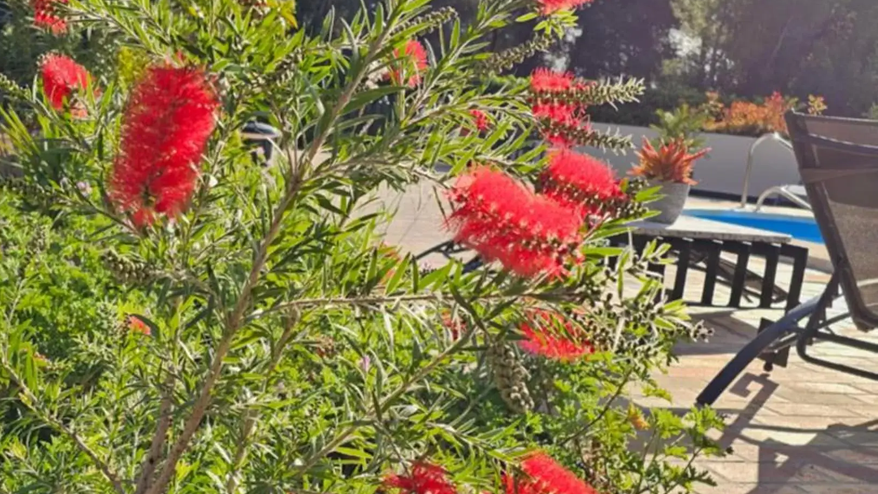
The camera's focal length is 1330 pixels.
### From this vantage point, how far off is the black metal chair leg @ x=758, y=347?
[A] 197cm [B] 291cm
B

